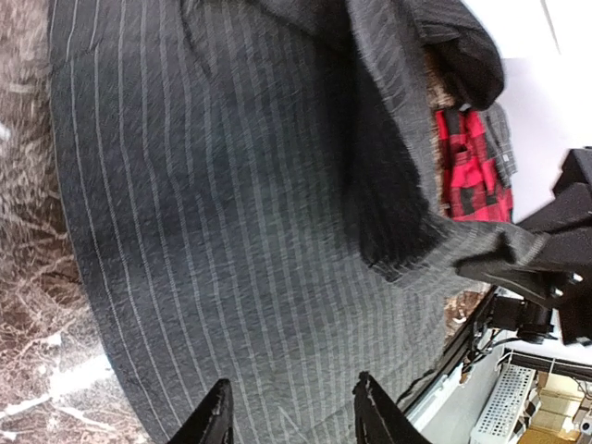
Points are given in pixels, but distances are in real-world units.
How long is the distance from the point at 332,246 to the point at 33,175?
19.3 cm

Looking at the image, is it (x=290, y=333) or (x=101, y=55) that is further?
(x=290, y=333)

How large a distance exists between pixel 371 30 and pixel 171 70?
0.19 meters

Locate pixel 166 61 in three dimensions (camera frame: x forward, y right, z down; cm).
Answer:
(14.6, -6.5, -8.6)

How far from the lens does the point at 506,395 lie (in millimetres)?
613

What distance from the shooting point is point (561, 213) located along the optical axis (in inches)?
4.36

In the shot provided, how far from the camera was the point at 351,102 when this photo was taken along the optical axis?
9.26 inches

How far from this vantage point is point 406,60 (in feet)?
0.95

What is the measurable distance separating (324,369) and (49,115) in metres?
0.24

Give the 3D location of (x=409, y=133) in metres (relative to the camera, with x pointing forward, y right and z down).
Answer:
(0.297, 0.123, -0.090)

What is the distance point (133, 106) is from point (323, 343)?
0.20 m

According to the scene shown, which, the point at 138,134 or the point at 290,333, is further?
the point at 290,333

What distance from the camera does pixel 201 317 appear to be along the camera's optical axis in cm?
16.8

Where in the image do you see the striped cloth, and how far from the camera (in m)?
(230, 232), 0.178 m

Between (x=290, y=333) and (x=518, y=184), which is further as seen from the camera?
(x=518, y=184)

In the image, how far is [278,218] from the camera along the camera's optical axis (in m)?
0.20

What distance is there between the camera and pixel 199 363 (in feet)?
0.55

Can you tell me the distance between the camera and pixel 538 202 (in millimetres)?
560
